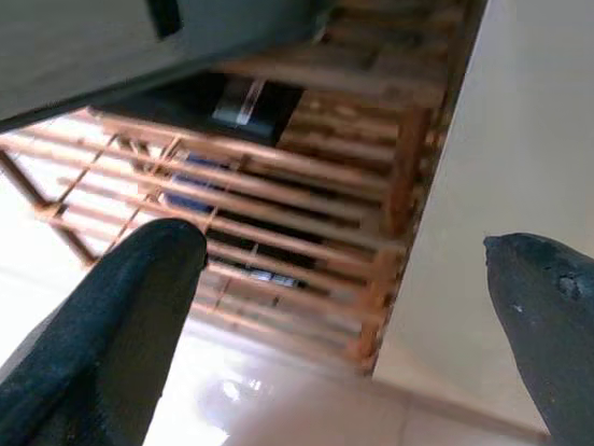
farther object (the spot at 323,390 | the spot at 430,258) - the spot at 323,390
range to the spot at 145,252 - 7.7 cm
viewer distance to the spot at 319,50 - 33.5 cm
